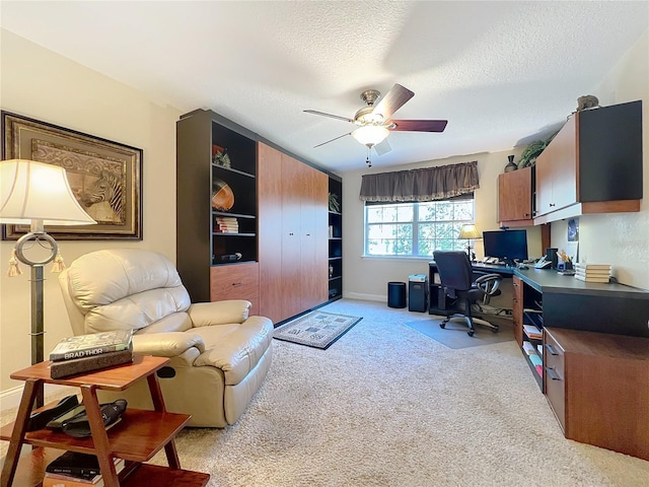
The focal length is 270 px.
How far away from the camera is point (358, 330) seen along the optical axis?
3314 mm

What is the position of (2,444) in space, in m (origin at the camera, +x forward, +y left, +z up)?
(1.45, 1.74, -1.09)

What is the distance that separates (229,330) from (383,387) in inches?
49.1

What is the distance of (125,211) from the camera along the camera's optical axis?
2301mm

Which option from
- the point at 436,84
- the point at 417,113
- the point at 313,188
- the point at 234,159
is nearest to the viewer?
the point at 436,84

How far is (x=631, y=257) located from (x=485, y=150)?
2.62 metres

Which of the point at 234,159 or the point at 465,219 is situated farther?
the point at 465,219

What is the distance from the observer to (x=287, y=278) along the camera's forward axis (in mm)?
3633

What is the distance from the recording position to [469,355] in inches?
102

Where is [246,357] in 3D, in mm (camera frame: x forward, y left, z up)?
(1687, 489, -719)

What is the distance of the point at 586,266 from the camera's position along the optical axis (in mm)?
2020

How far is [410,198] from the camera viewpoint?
178 inches

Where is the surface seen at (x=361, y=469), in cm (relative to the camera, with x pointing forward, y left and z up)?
(130, -18, -110)

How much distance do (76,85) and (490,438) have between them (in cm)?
363

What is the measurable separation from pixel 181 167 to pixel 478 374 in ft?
10.9

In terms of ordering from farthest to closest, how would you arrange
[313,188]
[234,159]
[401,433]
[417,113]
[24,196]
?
[313,188], [234,159], [417,113], [401,433], [24,196]

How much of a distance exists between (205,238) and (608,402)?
304 cm

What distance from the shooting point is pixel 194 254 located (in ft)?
8.63

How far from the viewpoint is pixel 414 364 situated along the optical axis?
241 centimetres

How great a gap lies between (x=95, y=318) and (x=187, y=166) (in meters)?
1.64

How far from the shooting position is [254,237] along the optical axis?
3.19m

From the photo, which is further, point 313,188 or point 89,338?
point 313,188
